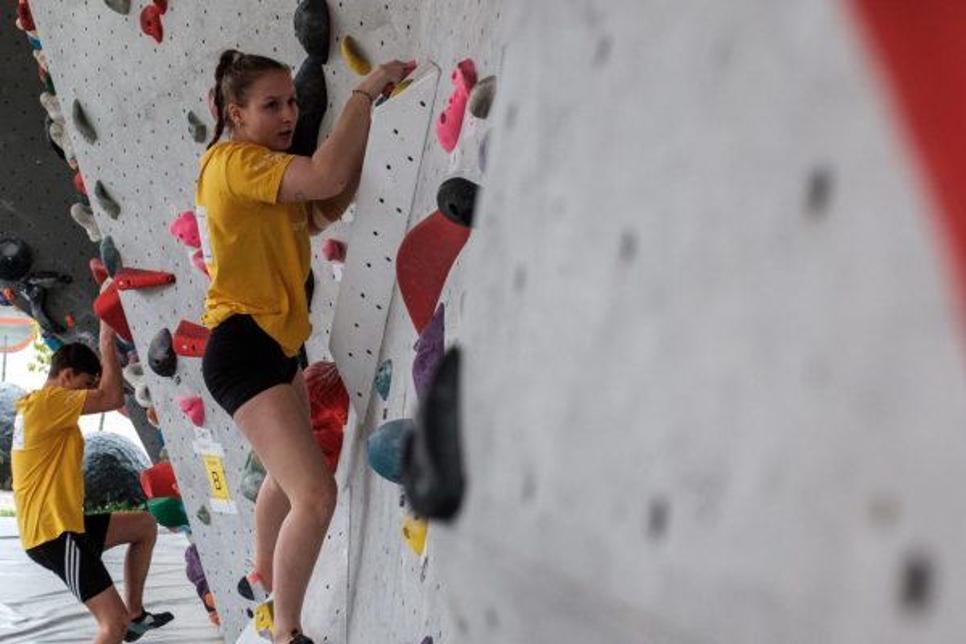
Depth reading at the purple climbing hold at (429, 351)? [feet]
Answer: 13.0
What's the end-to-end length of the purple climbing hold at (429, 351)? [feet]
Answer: 0.7
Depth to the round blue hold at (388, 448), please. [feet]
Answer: 13.2
